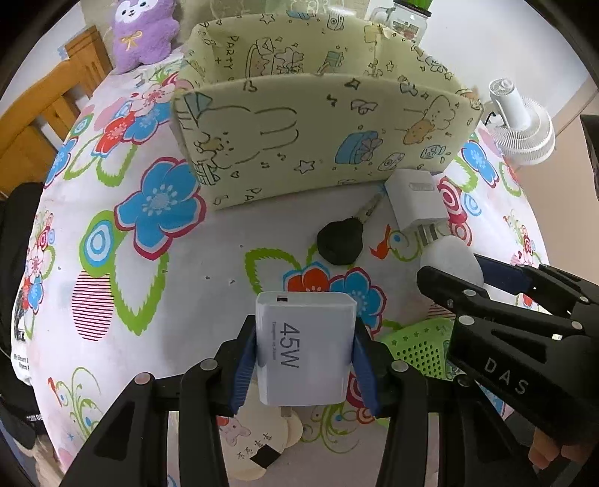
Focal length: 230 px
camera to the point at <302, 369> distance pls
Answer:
Around 3.9 inches.
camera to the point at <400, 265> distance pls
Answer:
Around 6.4 inches.
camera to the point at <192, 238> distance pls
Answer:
Around 5.8 inches.
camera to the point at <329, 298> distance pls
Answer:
Around 4.1 inches.
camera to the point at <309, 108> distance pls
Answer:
Around 3.5 inches.
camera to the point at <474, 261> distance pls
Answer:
Around 5.1 inches.
